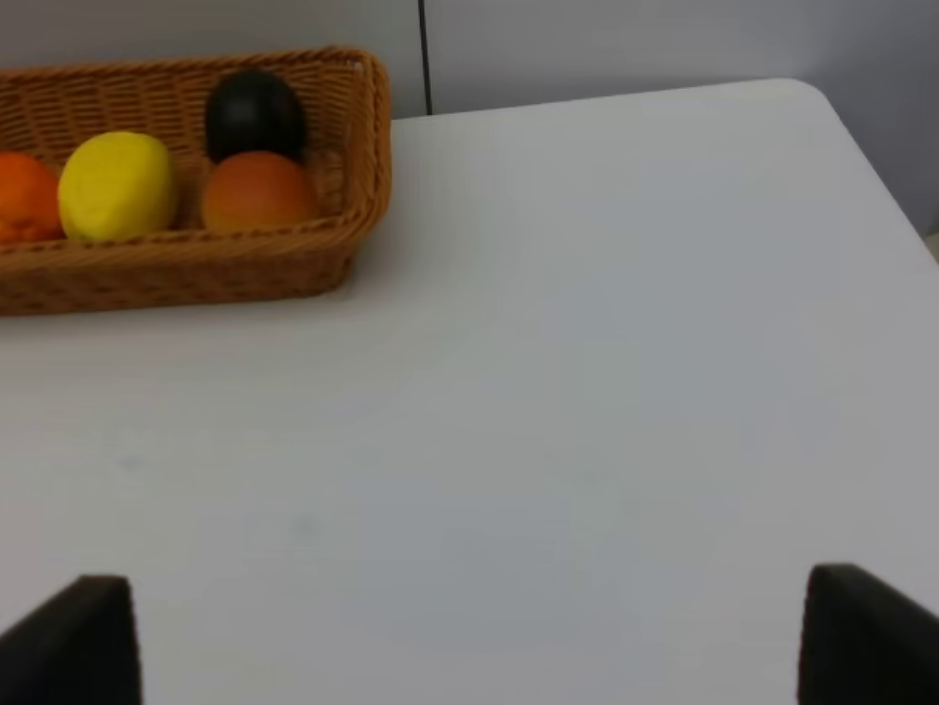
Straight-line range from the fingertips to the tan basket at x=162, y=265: 0.405 meters.
